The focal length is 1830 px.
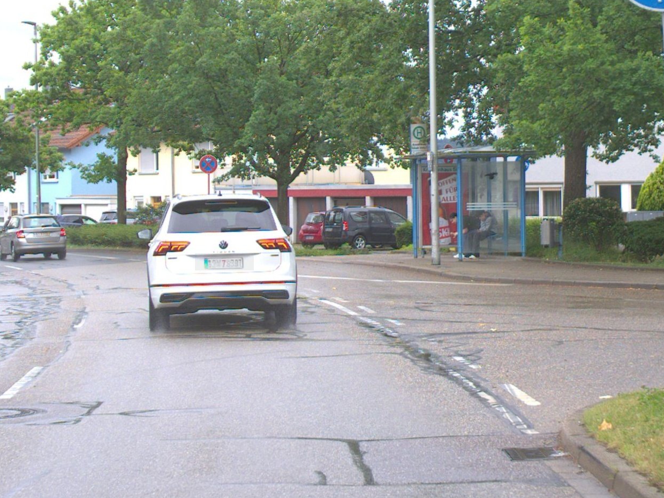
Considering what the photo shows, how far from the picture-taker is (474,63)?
42963mm

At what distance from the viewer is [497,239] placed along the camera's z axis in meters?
41.1

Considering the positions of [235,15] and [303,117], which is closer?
[303,117]

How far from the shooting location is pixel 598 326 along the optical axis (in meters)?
21.4

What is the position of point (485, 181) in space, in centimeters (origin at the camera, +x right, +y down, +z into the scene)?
(368, -162, 4395)

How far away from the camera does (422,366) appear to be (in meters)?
16.7

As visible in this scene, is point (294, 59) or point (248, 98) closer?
point (294, 59)

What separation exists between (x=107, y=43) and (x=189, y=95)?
873 cm

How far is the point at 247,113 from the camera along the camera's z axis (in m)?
59.9

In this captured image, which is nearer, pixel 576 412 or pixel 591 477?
pixel 591 477

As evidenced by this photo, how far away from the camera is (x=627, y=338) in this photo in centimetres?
1943

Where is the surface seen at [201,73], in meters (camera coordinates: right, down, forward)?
(-4.22, -5.63, 58.97)

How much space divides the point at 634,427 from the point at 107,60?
179 feet

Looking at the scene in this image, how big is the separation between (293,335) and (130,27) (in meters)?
50.4

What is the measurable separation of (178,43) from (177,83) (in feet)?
5.62

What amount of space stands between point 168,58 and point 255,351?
1689 inches

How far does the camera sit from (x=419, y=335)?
20.7m

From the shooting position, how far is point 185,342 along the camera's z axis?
20.6m

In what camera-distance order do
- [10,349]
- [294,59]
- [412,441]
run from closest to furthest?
1. [412,441]
2. [10,349]
3. [294,59]

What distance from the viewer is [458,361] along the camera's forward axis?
56.3 ft

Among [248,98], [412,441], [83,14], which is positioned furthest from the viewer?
[83,14]

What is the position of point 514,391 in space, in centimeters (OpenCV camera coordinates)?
(142, 110, 1435)

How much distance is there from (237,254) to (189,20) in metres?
38.7
